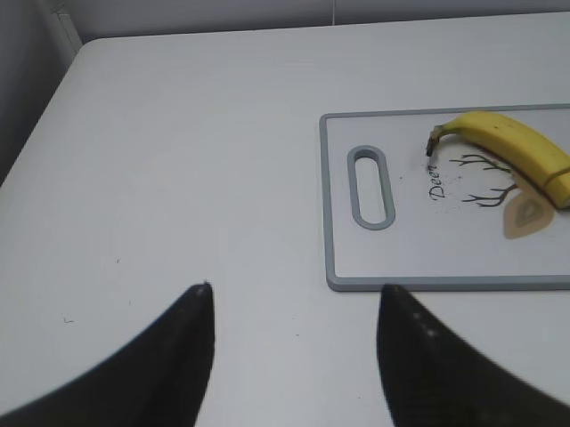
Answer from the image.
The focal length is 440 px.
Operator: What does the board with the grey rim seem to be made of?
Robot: It looks like it is made of plastic.
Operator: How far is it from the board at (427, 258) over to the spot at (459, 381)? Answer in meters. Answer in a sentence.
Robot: The distance from the board at (427, 258) to the spot at (459, 381) is 0.322 m.
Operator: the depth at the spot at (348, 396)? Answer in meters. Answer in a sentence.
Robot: From the lens, the spot at (348, 396) is about 0.318 m away.
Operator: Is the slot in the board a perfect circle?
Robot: No, the slot is long and narrow with rounded ends.
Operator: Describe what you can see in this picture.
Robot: A pale board with a grey rim lies on a white surface, with a yellow banana resting on it near the right edge of the view. The board also has a rounded slot, some dark line markings and a tan patch. Two dark, blurry gripper fingers reach in from the bottom.
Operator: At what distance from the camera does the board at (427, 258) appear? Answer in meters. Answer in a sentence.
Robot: In camera coordinates, the board at (427, 258) has a depth of 0.381 m.
